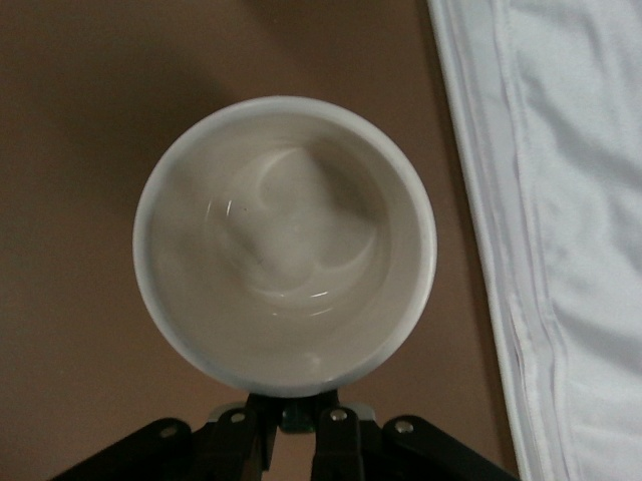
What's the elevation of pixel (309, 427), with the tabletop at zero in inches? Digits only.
5.6
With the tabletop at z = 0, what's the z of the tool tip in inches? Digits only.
4.6
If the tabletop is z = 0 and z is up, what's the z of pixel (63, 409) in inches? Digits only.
0.0
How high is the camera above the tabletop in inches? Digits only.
10.6
